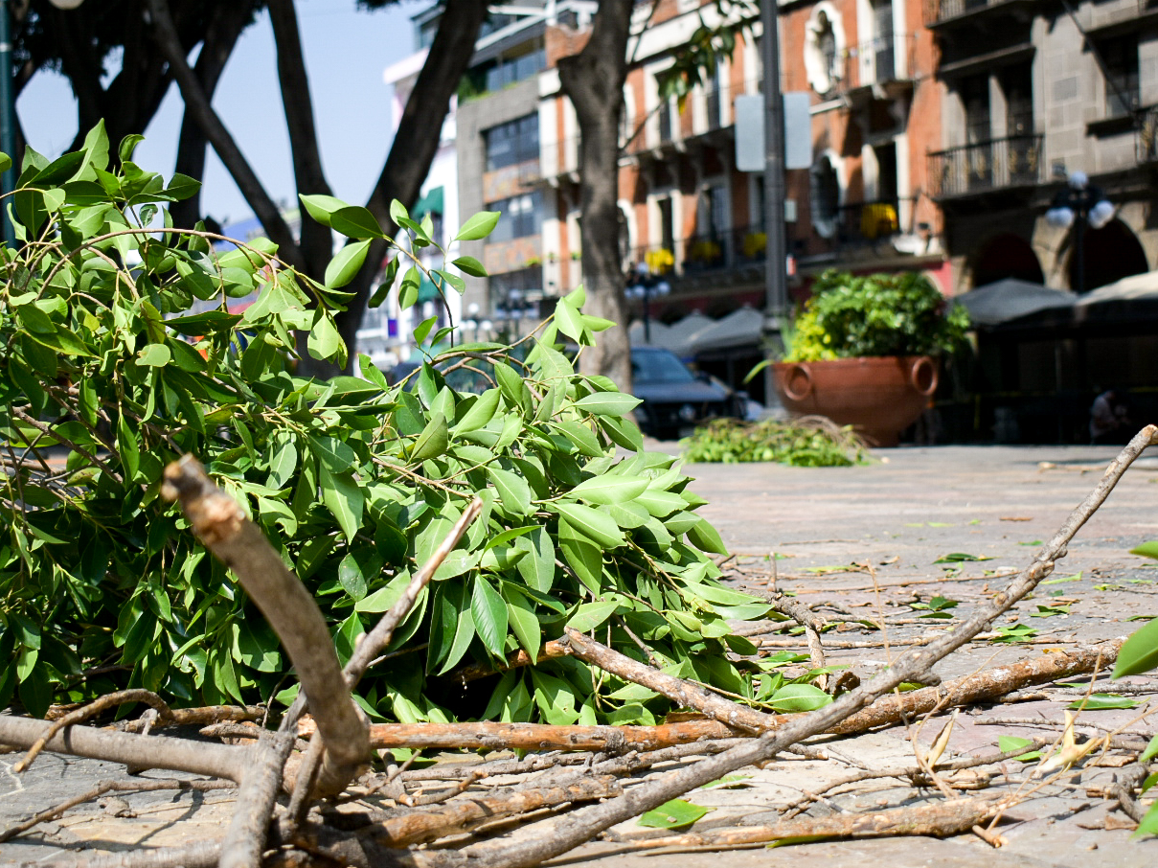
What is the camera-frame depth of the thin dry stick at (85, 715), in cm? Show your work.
Opposite edges: (12, 768), (171, 711)
True size across the view ≈ 24.5 cm
Size in the image = √((171 - 12)² + (768 - 711)²) = 169 px
Focal length ≈ 1390 px
Depth = focal length × true size / size in the image = 1390 × 24.5 / 169 = 201.5 cm
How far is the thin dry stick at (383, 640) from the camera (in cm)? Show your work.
Opposite edges: (474, 497), (282, 832)
True size across the view ≈ 41.7 cm
Size in the image = √((474 - 282)² + (832 - 497)²) = 386 px
Depth = focal length × true size / size in the image = 1390 × 41.7 / 386 = 150.2 cm
